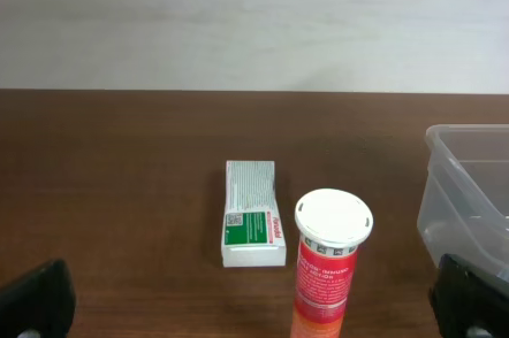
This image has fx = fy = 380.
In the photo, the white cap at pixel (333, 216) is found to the right of the gripper.
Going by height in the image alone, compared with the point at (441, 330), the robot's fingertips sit higher.
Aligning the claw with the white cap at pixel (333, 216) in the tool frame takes 3 cm to the right and 3 cm down.
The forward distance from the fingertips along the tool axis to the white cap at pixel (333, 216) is 6 cm.
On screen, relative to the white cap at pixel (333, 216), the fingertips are lower.
